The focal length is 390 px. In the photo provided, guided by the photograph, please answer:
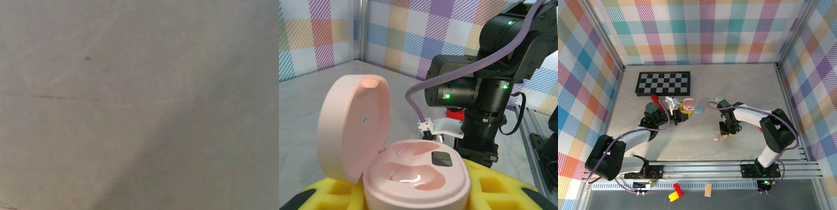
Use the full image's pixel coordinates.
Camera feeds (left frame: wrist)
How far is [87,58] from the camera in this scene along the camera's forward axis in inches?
2.58

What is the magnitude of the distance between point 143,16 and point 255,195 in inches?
1.60

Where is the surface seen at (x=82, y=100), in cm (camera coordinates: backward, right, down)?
(-6.9, -1.0, -0.1)

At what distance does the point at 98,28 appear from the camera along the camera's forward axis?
0.064m

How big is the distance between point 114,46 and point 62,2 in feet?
0.035

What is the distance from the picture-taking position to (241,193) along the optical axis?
0.077m

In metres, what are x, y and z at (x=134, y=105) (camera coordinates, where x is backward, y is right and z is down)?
(-0.069, -0.001, 0.000)

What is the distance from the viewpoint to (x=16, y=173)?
0.075m

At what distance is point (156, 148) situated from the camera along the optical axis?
0.072 m

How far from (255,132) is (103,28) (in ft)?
0.107

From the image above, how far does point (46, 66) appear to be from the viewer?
0.066 meters

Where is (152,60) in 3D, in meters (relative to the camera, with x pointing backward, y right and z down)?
(-0.066, 0.002, -0.007)

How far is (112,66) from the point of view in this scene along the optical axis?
0.217 ft

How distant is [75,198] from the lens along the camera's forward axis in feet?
0.253

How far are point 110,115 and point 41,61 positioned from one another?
0.050ft

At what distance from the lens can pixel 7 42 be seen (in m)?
0.064

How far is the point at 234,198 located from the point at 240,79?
25 millimetres
